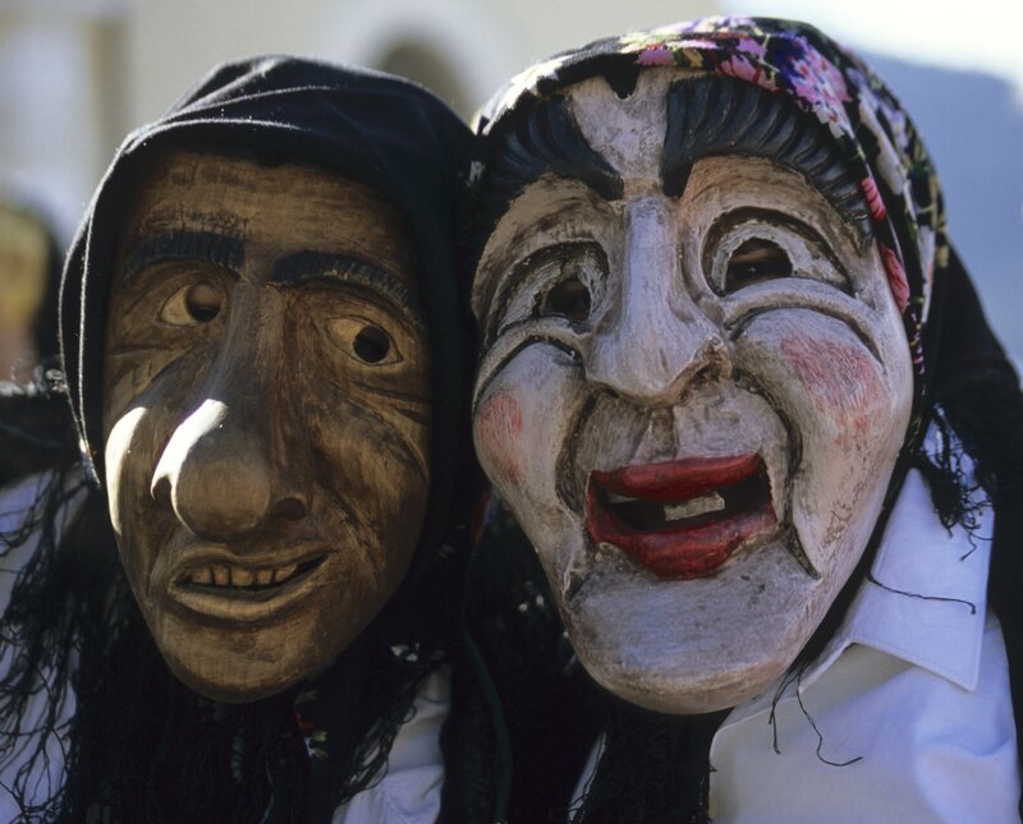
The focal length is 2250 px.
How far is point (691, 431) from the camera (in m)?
0.864
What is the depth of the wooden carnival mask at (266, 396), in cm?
92.0
